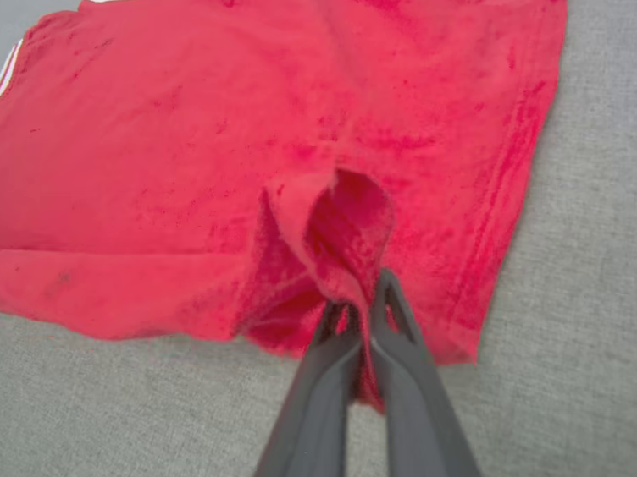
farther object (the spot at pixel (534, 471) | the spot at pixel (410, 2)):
spot at pixel (410, 2)
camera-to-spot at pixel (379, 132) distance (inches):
8.2
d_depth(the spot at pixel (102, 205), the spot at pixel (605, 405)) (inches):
5.0
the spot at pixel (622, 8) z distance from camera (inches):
8.4
